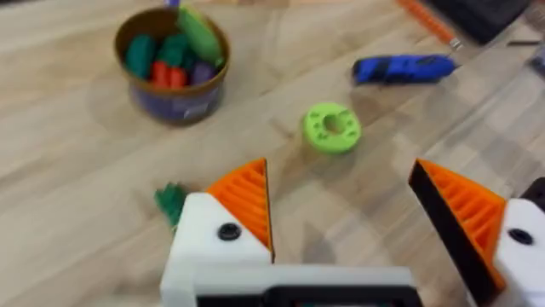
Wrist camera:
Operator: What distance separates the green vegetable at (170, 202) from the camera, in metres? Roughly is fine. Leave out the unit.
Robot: 0.37
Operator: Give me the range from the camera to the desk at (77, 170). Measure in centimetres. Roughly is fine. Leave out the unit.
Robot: 38
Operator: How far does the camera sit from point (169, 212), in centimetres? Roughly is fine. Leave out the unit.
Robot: 37
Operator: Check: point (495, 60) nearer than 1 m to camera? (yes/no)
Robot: Yes
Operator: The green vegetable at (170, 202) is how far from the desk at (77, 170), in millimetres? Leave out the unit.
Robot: 125
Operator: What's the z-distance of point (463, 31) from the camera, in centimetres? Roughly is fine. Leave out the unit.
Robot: 70
